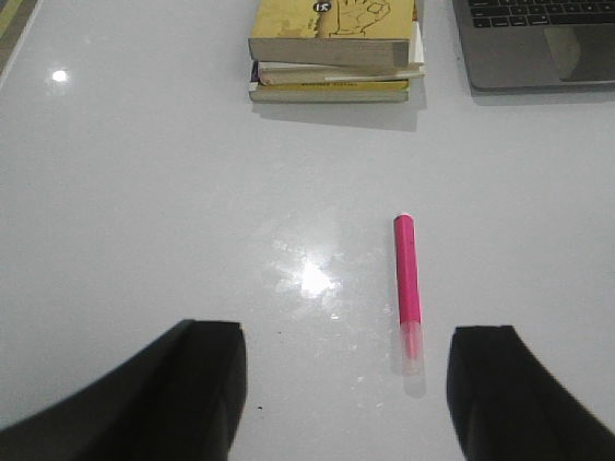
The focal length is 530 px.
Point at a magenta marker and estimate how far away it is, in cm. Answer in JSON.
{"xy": [406, 261], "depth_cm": 40.5}
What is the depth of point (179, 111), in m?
0.52
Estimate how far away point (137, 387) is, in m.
0.08
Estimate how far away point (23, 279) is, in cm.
41.9
